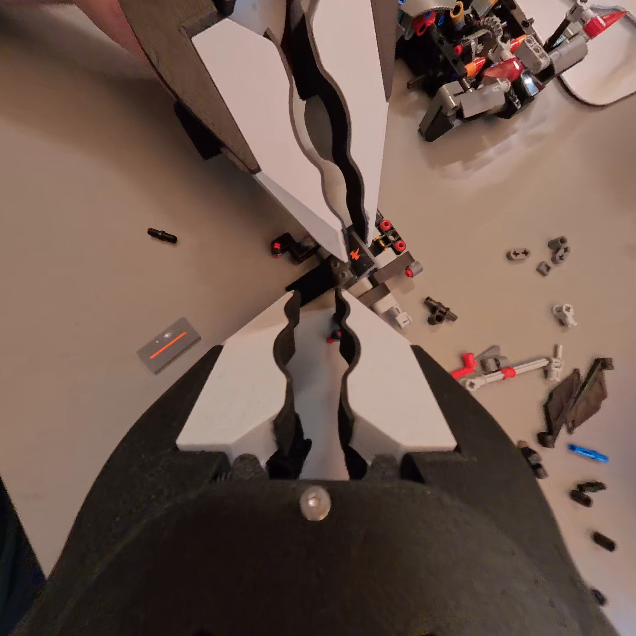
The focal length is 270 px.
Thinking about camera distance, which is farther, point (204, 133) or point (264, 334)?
point (204, 133)

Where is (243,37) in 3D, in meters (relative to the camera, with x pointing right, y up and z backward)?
(-0.024, 0.092, -0.087)

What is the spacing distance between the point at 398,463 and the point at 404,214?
6.68 inches

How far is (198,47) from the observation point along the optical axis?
84 mm

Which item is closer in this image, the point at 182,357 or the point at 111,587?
the point at 111,587

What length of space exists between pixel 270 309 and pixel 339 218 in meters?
0.055

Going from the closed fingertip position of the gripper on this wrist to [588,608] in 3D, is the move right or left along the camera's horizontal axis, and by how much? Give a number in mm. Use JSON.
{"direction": "right", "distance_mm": 41}

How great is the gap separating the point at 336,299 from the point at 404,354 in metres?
0.056

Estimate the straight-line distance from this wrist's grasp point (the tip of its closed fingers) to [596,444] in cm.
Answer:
21.5

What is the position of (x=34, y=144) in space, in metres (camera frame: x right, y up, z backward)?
(-0.175, 0.107, -0.165)

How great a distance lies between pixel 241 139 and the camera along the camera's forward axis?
0.326 feet

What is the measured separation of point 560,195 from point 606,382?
141 mm

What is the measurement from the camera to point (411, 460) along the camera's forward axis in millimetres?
62

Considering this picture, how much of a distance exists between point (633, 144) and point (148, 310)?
39.0 centimetres

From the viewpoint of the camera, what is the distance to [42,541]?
140 mm

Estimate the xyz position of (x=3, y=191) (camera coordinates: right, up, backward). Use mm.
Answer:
(-188, 75, -159)

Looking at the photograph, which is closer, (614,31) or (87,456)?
(87,456)

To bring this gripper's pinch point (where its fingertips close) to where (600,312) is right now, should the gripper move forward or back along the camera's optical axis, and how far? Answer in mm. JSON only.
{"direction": "forward", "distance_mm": 42}

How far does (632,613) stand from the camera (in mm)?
168

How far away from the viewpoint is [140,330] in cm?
15.9

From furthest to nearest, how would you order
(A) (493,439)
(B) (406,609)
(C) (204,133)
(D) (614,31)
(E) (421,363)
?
(D) (614,31) > (C) (204,133) > (E) (421,363) > (A) (493,439) > (B) (406,609)

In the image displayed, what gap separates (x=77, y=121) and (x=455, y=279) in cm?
26.8

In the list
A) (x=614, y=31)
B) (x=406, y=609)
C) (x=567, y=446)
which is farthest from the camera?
(x=614, y=31)

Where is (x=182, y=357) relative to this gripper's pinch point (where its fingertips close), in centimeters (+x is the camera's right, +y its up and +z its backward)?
(-8.2, -3.9, -0.7)

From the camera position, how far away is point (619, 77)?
221mm

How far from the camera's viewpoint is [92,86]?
6.83 inches

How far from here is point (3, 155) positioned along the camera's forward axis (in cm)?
16.2
